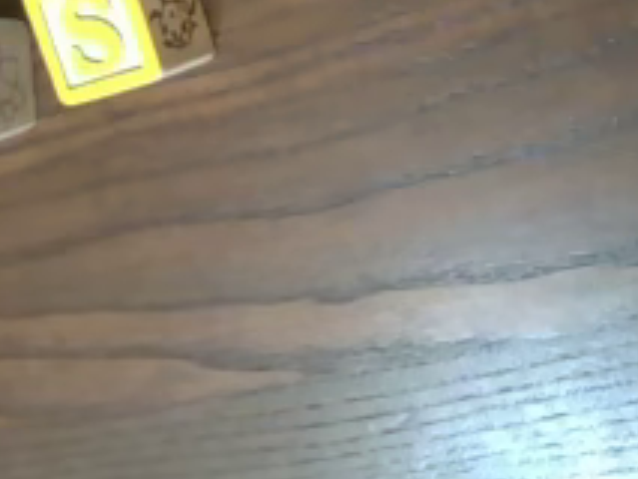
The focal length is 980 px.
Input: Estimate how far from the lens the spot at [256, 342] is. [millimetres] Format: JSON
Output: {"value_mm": 277}
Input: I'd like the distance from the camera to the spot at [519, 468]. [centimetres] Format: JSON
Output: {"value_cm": 26.2}
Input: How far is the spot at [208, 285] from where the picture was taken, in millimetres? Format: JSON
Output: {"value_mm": 276}
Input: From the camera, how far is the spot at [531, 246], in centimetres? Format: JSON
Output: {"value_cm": 24.0}
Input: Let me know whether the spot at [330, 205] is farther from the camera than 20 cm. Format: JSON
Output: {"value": true}
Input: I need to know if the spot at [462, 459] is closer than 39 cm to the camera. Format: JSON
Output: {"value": true}
